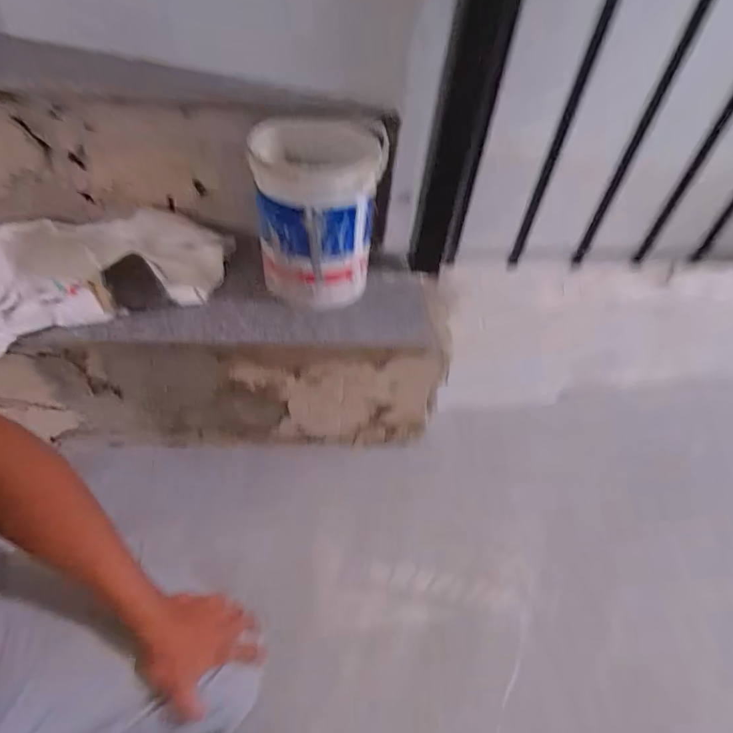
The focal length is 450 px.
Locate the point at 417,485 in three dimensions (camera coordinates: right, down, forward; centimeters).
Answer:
(10.5, 24.7, 90.9)

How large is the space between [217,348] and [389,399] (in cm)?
29.6

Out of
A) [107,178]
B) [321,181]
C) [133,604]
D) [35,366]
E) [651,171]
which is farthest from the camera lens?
[651,171]

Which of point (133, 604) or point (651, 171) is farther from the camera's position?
point (651, 171)

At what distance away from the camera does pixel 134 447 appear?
82.6cm

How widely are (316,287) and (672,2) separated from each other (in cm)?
64.0

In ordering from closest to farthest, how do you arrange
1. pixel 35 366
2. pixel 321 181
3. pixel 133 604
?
1. pixel 133 604
2. pixel 321 181
3. pixel 35 366

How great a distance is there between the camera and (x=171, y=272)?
749mm

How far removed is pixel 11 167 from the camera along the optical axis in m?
0.73

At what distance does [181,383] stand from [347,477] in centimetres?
38.4

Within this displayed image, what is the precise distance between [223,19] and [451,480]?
853mm

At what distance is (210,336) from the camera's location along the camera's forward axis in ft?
2.19

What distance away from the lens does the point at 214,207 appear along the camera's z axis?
31.20 inches

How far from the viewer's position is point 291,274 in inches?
27.60

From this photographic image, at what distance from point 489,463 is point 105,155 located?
868 mm

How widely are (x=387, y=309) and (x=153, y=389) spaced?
1.327 ft

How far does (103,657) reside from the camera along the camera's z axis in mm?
415

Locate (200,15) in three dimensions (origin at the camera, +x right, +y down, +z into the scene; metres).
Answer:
(-0.250, -0.521, 0.712)

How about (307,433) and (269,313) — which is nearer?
(269,313)

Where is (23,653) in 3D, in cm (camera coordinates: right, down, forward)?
(-31.5, 26.4, 38.6)

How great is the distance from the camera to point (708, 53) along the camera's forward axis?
0.73 metres

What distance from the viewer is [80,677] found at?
0.40 m

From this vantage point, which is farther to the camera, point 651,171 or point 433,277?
point 651,171
